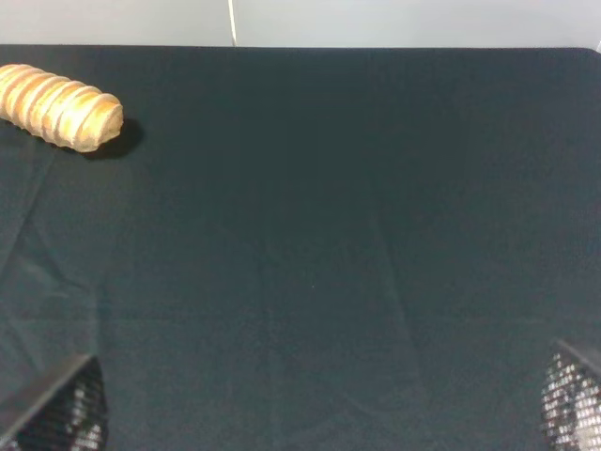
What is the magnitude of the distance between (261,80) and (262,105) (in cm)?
4.4

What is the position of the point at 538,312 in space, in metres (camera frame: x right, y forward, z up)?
(0.176, 0.420, -0.061)

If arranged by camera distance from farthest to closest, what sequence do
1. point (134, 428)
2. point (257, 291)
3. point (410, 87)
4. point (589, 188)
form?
point (410, 87) > point (589, 188) > point (257, 291) > point (134, 428)

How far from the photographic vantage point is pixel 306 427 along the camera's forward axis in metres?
0.360

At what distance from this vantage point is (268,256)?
1.468ft

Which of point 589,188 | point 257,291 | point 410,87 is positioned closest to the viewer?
point 257,291

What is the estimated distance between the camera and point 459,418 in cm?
36.6

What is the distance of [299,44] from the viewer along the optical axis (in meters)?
0.638

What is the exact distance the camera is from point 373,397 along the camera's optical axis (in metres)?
0.374

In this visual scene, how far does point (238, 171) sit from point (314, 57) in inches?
7.86

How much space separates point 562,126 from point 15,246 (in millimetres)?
509

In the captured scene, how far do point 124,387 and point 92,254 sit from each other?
0.119m

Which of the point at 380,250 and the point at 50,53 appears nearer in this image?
the point at 380,250

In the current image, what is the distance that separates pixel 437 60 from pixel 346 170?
21.1 cm

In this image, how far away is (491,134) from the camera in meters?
0.554

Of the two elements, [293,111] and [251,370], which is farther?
[293,111]

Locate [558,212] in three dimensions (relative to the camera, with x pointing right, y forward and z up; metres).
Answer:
(0.221, 0.486, 0.014)

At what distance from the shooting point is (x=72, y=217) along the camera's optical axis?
0.468m

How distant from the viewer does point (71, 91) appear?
1.643ft

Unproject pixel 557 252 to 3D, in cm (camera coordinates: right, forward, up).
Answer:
(20.7, 45.7, -1.8)

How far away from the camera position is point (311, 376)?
15.05 inches

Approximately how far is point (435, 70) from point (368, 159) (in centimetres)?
16.8

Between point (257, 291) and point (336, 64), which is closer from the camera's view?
point (257, 291)
